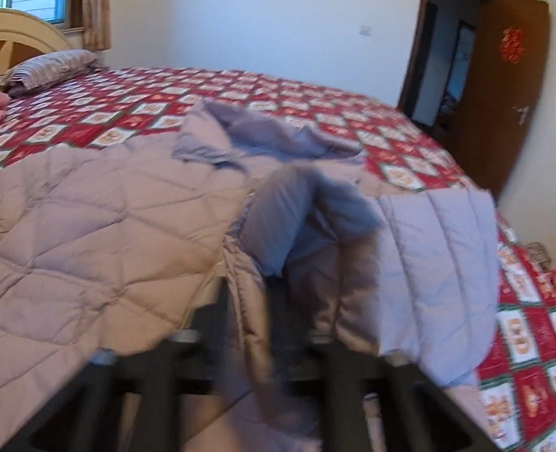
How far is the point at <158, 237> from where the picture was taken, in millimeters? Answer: Approx. 199 millimeters.
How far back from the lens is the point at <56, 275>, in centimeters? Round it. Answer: Approx. 14 centimeters.
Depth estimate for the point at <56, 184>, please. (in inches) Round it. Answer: Approx. 9 inches.
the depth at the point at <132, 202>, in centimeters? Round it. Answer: Approx. 22 centimeters.
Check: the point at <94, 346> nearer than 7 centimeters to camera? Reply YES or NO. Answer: NO.
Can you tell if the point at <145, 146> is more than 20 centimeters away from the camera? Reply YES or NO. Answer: YES.
